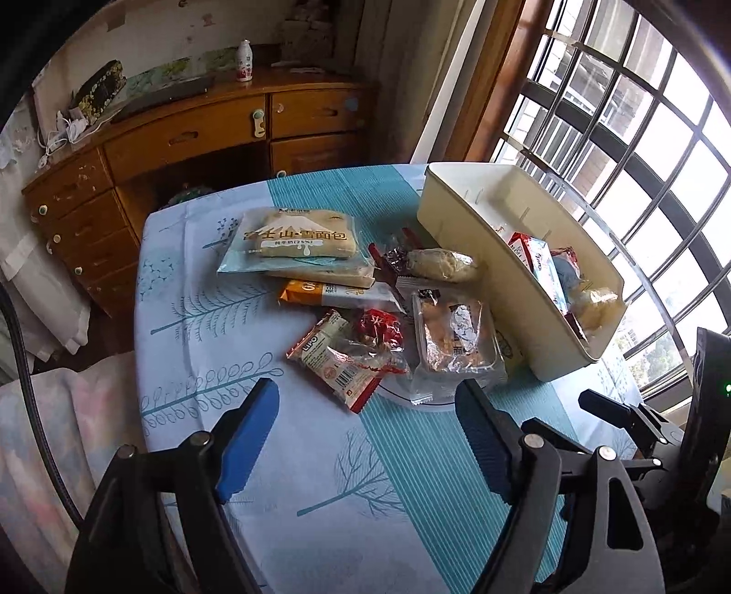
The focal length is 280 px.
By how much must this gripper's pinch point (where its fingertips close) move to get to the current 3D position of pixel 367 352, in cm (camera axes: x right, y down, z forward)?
(0.3, 0.0, 10.5)

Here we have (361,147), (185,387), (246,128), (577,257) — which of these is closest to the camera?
(185,387)

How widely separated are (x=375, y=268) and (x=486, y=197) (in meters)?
0.291

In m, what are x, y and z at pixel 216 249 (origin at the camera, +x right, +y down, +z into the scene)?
(-0.182, -0.075, 0.310)

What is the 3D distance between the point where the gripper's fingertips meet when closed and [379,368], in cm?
10.1

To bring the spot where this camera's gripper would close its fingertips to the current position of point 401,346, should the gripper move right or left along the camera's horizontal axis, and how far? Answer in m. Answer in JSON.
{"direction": "right", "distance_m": 0.033}

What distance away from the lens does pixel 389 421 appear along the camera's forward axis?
0.239 m

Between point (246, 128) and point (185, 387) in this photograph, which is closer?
point (185, 387)

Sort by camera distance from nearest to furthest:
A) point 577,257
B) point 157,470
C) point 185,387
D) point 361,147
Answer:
point 157,470
point 185,387
point 577,257
point 361,147

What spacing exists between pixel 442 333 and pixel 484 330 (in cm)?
5.1

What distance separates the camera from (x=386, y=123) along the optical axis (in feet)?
2.377

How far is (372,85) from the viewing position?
65.3cm

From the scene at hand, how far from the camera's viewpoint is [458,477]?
21.7 centimetres

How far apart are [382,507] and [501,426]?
17.8 centimetres

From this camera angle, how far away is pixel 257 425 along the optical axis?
8.8 centimetres

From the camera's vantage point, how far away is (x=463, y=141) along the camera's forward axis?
2.229 ft

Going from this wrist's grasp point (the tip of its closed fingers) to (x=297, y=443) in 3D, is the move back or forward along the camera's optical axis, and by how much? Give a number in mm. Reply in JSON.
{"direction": "forward", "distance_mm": 85}

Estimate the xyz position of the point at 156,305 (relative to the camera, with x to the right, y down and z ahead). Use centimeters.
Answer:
(-23.5, -0.5, 25.6)

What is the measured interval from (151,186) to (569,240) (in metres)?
1.327

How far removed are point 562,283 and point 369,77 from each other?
85.0 cm

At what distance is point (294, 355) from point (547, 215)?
0.465 meters

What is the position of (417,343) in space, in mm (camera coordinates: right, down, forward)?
(48, 30, 251)

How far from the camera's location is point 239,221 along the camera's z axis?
340 millimetres

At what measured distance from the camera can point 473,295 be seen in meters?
0.284

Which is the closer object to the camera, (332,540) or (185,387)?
(332,540)

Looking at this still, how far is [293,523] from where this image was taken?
6.97 inches
